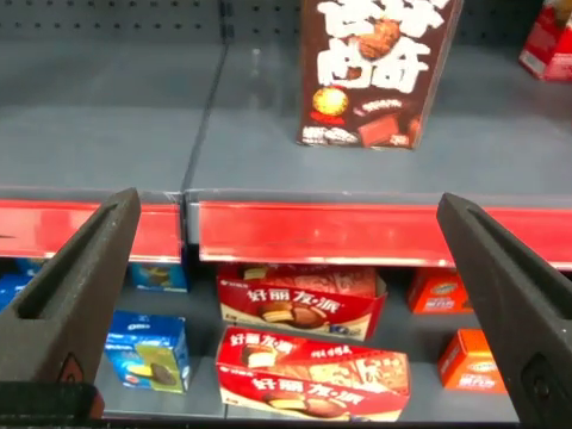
the brown box located at <373, 72> depth (from camera) ... 26.8 centimetres.
camera range to pixel <429, 75> ... 26.9 centimetres.
closer: pixel <319, 106> or pixel <436, 26> ... Pixel <436, 26>.
extra camera distance pixel <58, 162> compared to pixel <82, 365> ... 20.5 centimetres.
